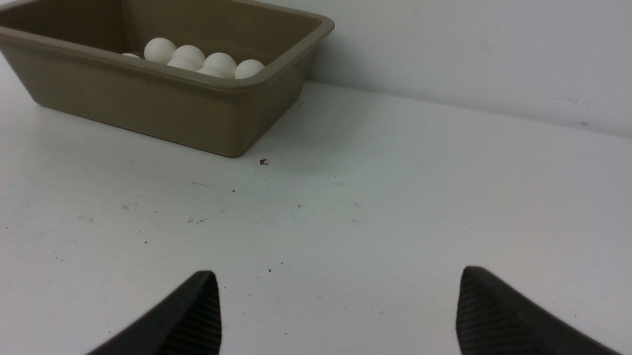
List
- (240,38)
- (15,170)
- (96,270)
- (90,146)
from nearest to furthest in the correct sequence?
(96,270) → (15,170) → (90,146) → (240,38)

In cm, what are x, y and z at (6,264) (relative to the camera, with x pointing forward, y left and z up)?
(30.5, 21.7, -5.4)

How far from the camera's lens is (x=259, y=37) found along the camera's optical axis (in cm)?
55.7

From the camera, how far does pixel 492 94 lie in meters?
0.554

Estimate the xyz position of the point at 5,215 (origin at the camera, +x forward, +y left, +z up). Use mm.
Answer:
(344, 246, -23)

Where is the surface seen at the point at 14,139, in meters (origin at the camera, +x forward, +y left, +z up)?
(0.429, 0.298, 0.044)

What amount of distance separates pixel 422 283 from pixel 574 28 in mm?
358

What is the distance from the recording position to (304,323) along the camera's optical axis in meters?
0.286

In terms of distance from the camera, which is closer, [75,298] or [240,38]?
[75,298]

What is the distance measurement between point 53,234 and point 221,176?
0.450 feet

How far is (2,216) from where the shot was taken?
0.343 m

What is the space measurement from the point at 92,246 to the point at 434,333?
0.246 m

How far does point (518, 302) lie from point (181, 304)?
71mm

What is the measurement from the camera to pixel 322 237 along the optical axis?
0.351 m

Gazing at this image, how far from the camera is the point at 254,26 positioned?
552mm

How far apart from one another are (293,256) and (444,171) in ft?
0.618

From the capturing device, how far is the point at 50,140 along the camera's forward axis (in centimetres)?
43.2

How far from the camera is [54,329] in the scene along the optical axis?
26.8 centimetres

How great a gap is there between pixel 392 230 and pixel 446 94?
0.273m

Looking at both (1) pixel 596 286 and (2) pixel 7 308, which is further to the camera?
(1) pixel 596 286

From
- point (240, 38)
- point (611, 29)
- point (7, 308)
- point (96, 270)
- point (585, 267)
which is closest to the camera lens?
point (7, 308)

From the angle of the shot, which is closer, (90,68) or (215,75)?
(90,68)

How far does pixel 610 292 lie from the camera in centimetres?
32.9
